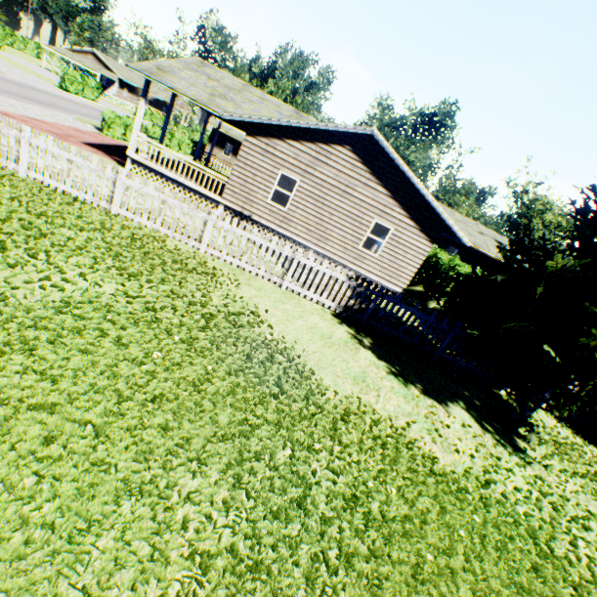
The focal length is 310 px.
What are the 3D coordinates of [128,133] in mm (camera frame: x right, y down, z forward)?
(-14582, -14149, 26747)

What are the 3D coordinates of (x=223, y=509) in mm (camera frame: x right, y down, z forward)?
(-705, 1976, 2888)

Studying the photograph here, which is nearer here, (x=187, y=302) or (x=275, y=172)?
(x=187, y=302)

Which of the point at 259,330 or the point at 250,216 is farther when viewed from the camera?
the point at 250,216

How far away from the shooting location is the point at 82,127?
2382cm

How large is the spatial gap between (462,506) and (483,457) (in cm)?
187

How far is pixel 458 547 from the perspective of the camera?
143 inches

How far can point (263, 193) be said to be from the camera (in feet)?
49.7

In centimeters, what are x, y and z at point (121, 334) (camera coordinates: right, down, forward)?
(-242, 49, 423)

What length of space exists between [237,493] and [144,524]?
2.86 ft

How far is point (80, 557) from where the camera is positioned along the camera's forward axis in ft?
6.98

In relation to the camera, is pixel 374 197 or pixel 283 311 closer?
pixel 283 311

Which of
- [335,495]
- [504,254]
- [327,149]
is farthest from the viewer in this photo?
[327,149]

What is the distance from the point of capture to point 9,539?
6.73ft

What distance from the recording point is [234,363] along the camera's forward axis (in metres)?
4.82

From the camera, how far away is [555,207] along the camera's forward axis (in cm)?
4865

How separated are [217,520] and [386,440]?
9.70ft

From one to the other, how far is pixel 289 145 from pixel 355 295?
29.9 ft

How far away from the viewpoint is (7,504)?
2193 millimetres

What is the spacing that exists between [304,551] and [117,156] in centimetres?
2104

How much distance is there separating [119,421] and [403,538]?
3310 millimetres

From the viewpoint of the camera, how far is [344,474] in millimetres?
3859

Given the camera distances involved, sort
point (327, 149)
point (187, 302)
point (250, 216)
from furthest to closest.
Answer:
point (250, 216) → point (327, 149) → point (187, 302)
